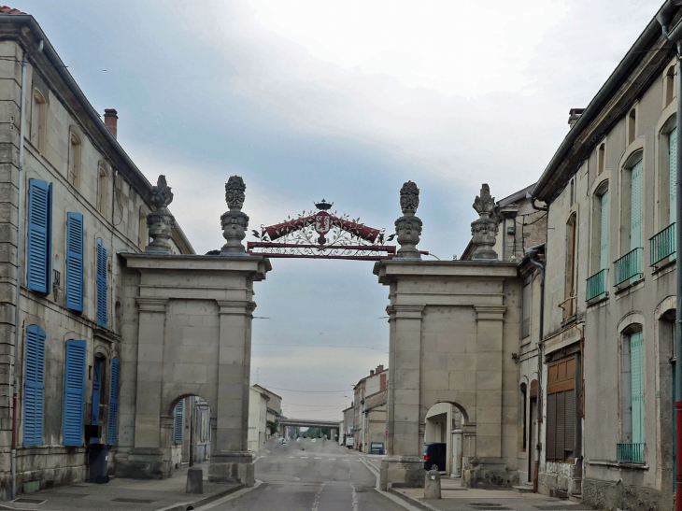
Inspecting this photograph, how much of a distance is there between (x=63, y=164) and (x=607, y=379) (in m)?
13.3

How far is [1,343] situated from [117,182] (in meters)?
11.0

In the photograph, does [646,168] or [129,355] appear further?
[129,355]

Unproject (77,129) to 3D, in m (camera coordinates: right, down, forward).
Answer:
(-6.64, -3.17, 24.31)

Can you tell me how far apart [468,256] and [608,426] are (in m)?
27.0

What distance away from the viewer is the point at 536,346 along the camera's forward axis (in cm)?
2667

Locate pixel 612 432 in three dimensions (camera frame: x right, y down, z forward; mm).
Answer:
(5183, 3372, 18453)

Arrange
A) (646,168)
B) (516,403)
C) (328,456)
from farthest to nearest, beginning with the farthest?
(328,456), (516,403), (646,168)

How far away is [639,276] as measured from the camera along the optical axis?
670 inches

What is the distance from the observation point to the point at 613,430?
18.4 meters

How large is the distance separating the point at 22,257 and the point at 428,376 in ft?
44.5

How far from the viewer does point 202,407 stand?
5375 cm

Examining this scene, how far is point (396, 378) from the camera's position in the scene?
28.8m

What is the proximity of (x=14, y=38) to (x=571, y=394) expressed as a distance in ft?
47.7

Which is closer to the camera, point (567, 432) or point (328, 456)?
point (567, 432)

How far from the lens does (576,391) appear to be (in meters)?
21.9

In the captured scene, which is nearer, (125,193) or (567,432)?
(567,432)

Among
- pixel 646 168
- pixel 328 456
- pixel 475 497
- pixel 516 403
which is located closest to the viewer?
pixel 646 168

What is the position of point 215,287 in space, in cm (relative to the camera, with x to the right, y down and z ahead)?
(-380, 96, 2919)

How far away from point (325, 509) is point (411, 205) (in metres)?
12.2

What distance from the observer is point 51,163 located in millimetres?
22031

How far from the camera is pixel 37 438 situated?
20703mm

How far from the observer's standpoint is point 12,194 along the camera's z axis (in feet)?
62.8
